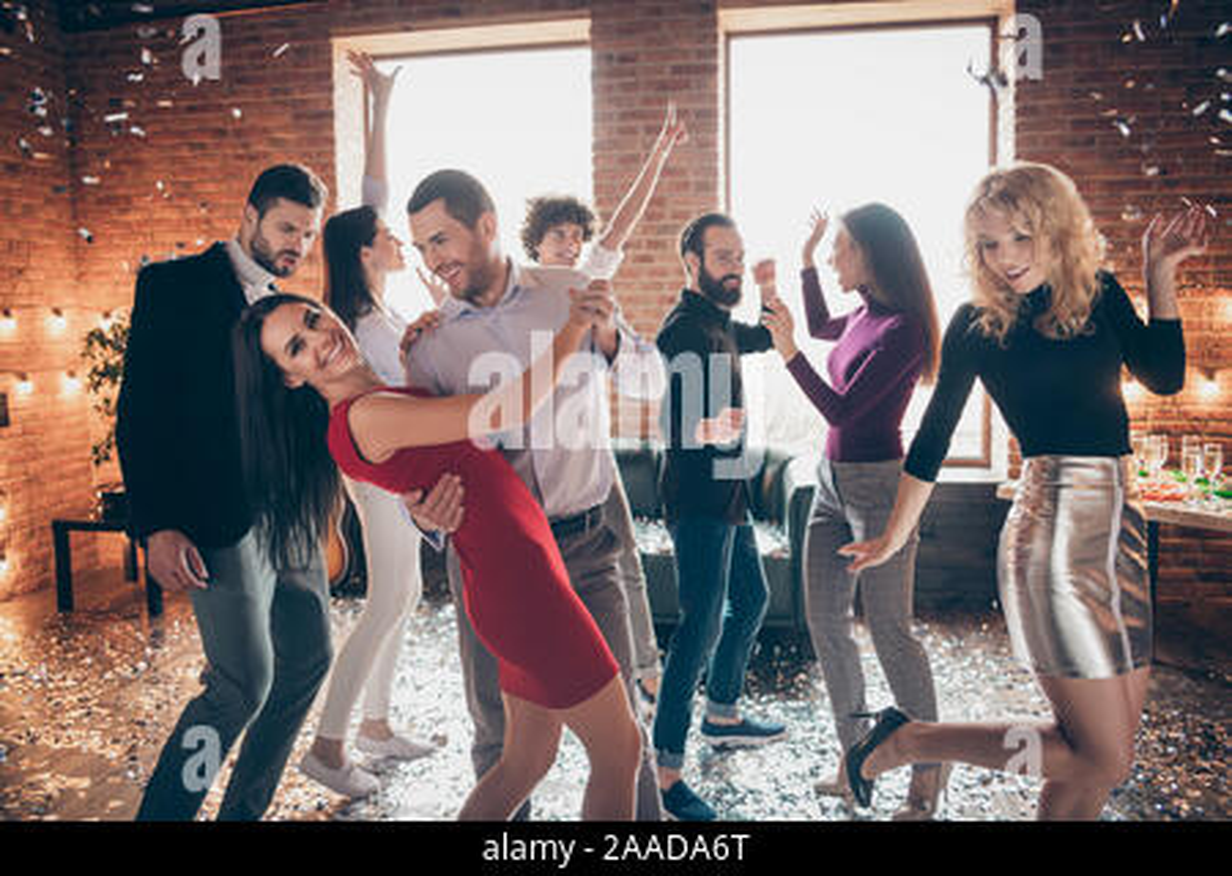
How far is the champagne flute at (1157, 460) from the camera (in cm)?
337.1
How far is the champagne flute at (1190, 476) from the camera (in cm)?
319.4
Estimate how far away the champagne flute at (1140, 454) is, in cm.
350.8
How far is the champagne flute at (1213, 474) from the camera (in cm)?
326.4
